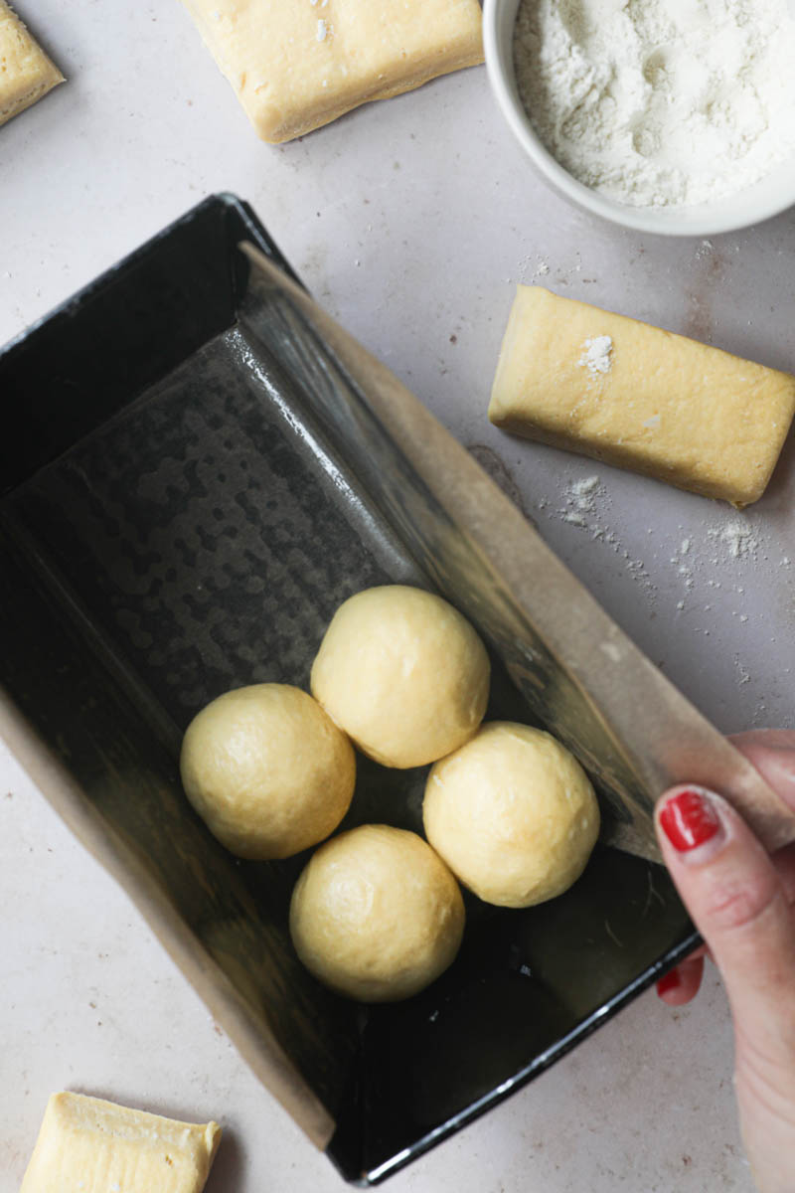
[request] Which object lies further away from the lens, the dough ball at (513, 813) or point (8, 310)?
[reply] Point (8, 310).
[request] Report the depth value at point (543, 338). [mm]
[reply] 403 mm.
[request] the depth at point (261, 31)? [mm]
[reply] 405 mm.
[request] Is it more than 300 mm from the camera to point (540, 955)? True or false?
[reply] True.
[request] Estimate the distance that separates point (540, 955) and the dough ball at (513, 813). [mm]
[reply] 49 mm.
